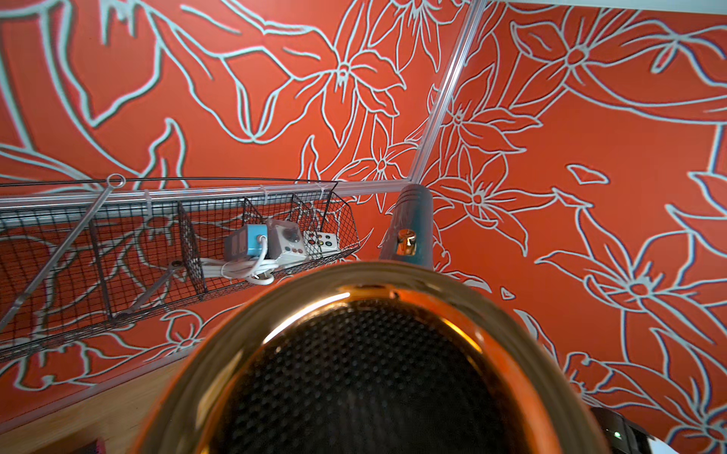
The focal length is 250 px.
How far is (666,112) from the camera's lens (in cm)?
51.3

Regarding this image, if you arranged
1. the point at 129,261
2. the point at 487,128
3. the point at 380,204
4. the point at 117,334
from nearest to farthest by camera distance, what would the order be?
the point at 129,261 → the point at 117,334 → the point at 487,128 → the point at 380,204

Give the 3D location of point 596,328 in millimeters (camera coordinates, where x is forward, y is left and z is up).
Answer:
(635, -570, -255)

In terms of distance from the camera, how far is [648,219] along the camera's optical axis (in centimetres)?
54.9

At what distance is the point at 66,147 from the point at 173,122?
12.5cm

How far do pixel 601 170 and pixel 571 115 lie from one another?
140mm

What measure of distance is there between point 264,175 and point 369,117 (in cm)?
30.9

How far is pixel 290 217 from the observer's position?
0.633 meters

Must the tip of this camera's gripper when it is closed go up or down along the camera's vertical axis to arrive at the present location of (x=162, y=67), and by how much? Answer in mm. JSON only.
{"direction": "up", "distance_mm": 254}

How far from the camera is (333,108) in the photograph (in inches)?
23.16

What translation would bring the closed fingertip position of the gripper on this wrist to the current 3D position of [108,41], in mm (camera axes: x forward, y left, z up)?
(222, 325, 259)

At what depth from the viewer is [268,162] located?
54.4 cm

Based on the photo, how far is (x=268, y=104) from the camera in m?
0.487

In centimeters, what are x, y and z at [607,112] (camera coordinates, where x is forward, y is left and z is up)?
(57.3, -53.9, 22.7)

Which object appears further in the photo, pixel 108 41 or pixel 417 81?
pixel 417 81

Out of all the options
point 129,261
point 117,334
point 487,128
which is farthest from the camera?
point 487,128

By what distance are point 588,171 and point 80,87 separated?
3.071 ft

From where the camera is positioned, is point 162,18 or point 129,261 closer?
point 162,18

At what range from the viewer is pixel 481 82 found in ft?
2.467

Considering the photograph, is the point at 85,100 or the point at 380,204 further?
the point at 380,204

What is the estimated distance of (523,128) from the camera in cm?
69.2

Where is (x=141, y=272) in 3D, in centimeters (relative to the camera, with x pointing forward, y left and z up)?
(47.0, 41.9, -9.3)

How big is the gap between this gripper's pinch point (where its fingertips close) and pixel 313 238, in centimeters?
55.4

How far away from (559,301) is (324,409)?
834mm

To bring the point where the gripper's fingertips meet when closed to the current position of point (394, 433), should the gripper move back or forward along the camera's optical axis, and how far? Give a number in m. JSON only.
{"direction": "back", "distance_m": 0.036}

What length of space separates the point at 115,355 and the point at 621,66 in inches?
47.58

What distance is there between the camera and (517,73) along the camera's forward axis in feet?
2.257
